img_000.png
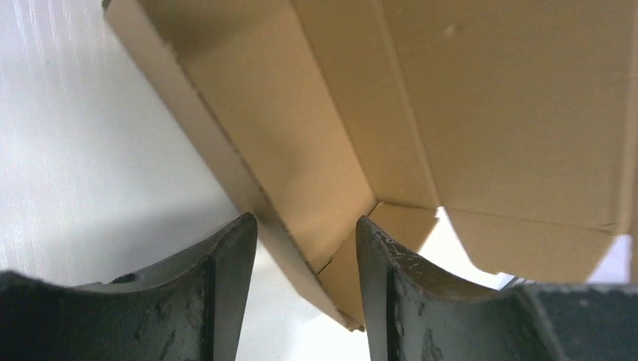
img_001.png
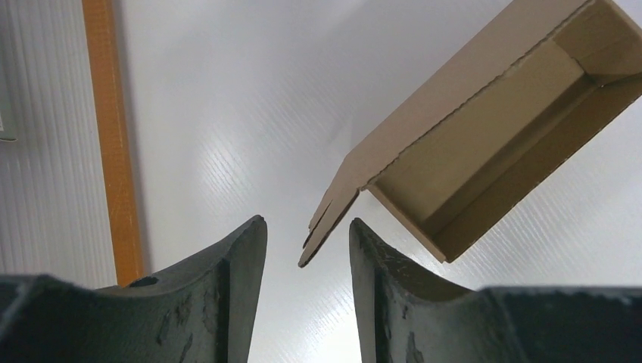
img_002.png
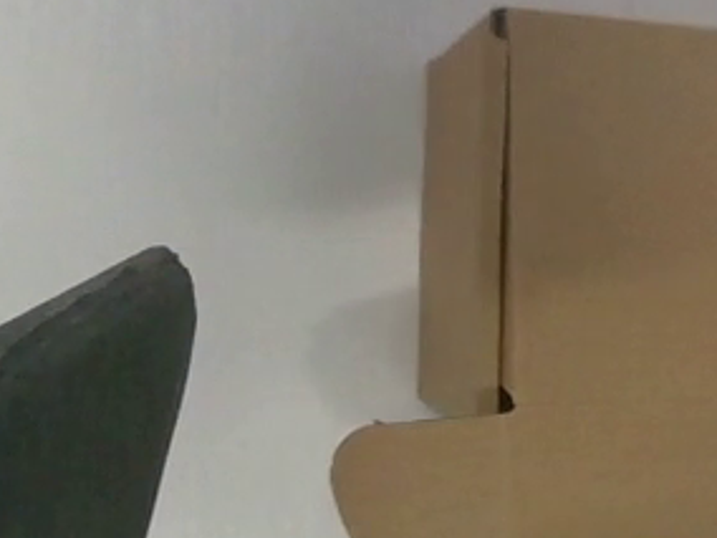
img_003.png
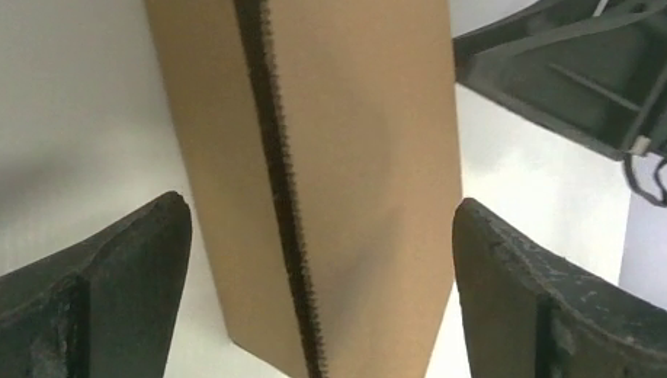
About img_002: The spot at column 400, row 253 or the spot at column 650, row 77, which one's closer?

the spot at column 650, row 77

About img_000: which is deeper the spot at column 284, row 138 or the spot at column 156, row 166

the spot at column 284, row 138

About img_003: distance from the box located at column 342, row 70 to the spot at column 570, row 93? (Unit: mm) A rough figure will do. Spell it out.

one hundred forty-seven millimetres

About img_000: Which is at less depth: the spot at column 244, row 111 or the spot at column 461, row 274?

the spot at column 244, row 111

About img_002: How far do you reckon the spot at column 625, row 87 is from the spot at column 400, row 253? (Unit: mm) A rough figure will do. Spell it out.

seventy-eight millimetres

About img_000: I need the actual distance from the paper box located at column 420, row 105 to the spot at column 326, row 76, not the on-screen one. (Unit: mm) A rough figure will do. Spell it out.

sixty millimetres

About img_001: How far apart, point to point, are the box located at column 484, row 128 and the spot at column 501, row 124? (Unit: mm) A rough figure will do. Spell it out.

thirteen millimetres

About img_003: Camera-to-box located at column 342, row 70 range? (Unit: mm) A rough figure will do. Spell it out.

one hundred fifty-nine millimetres

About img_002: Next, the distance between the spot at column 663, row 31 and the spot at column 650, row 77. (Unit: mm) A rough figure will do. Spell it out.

twelve millimetres

